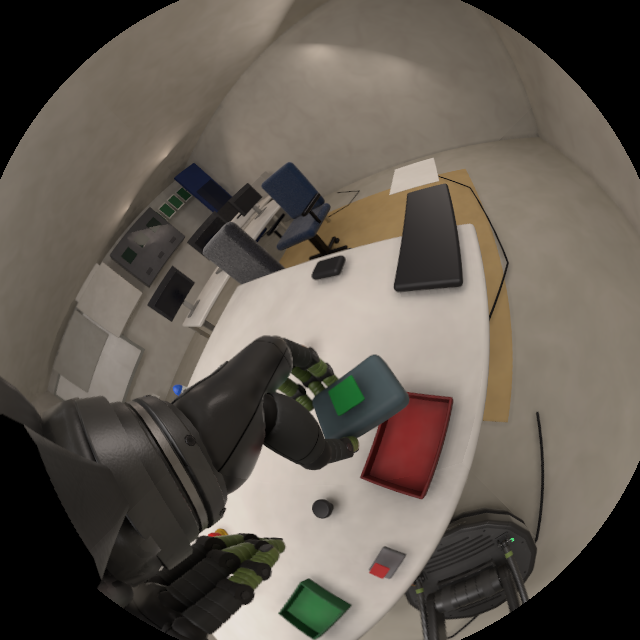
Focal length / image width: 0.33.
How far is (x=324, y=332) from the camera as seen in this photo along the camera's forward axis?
21.50 inches

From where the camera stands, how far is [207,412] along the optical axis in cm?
6.4

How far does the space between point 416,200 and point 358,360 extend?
54.6 cm

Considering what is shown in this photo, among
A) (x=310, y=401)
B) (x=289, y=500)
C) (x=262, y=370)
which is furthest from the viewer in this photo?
(x=289, y=500)

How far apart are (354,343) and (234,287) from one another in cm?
412.8

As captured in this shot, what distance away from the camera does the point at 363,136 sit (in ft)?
7.880

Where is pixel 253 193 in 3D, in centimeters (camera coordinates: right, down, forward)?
(-93.1, -177.1, 248.1)

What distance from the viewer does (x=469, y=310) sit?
32.6cm

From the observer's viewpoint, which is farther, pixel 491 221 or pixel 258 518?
pixel 491 221

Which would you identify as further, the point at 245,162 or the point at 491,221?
the point at 245,162

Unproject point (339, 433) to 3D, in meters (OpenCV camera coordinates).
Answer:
(0.016, 0.093, 0.155)

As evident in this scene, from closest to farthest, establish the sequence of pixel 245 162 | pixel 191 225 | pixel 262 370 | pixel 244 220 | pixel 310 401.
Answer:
1. pixel 262 370
2. pixel 310 401
3. pixel 244 220
4. pixel 245 162
5. pixel 191 225

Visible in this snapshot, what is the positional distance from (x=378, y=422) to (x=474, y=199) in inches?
84.39

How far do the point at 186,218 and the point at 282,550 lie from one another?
6073 mm

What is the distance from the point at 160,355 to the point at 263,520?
5035 millimetres

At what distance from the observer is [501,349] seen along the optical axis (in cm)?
77.6

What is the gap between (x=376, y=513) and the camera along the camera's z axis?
0.762ft

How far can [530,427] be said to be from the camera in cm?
50.2

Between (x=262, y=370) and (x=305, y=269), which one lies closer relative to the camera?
(x=262, y=370)

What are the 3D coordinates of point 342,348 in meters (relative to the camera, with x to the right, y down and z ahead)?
(0.052, 0.066, 0.480)

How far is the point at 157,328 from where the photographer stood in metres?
3.842

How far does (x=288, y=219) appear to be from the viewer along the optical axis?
4256 millimetres

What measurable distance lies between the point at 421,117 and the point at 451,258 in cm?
331.6
